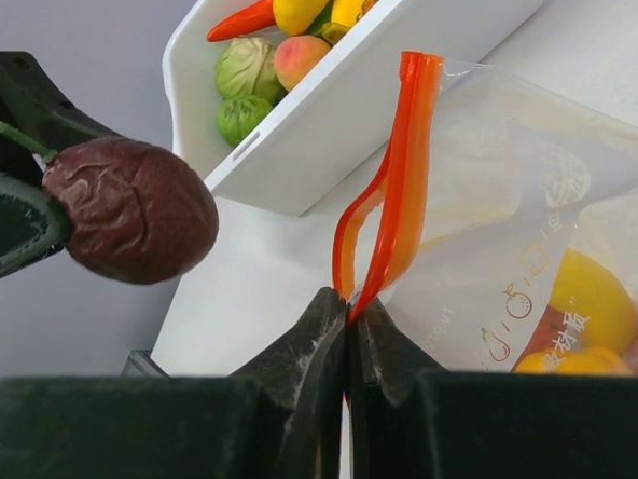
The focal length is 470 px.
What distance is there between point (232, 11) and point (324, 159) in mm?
280

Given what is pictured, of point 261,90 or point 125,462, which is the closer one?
point 125,462

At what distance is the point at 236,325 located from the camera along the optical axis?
1.982 ft

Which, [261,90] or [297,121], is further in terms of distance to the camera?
[261,90]

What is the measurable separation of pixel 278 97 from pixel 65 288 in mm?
404

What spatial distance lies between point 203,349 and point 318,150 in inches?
12.97

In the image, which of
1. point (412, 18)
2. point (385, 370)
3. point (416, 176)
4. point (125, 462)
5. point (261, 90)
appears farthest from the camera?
point (261, 90)

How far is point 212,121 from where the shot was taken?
1.976 ft

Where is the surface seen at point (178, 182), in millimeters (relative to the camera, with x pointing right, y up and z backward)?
(-53, 21, -180)

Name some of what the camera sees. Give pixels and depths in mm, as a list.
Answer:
- dark plum (130, 207): 172 mm
- zipper (403, 169): 126 mm

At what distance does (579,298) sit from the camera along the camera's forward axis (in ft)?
0.858

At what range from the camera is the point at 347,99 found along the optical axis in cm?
42.0

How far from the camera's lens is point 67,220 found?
0.566 feet

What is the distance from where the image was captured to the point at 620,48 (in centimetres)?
36.2

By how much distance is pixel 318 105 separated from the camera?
1.352ft

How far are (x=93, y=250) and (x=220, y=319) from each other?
0.471 metres

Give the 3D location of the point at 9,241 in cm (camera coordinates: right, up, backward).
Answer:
(-11.6, -0.1, -18.2)

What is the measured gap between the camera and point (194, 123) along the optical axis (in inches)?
22.53
